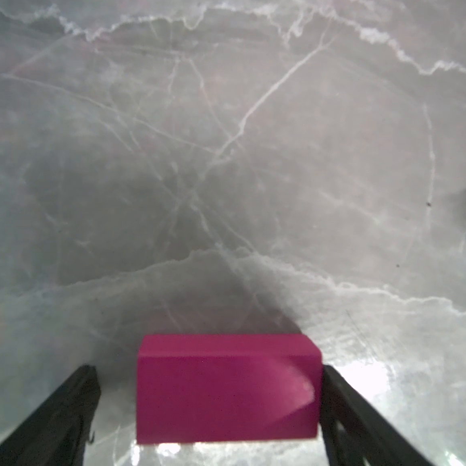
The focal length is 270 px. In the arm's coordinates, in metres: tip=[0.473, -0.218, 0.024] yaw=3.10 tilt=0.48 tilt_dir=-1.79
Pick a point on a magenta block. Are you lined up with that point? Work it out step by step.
Magenta block: pixel (226, 388)
Where the gripper would land: (214, 378)
Offset right in the picture ≈ 0.003 m
Offset up in the picture ≈ 0.003 m
Picture right, in the arm's axes = (cos(yaw), sin(yaw)) = (cos(3.10), sin(3.10)) = (-0.999, 0.042)
Picture up, in the arm's axes = (-sin(yaw), cos(yaw)) = (-0.042, -0.999)
Move = offset right × picture right + offset up × picture up = 0.003 × (-0.999, 0.042) + 0.003 × (-0.042, -0.999) = (-0.003, -0.003) m
New position = tip + move = (0.473, -0.218) + (-0.003, -0.003) = (0.470, -0.221) m
Length of the move = √((-0.003)² + (-0.003)²) = 0.004 m
Lined up (within 0.02 m)? 0.004 < 0.02, so yes
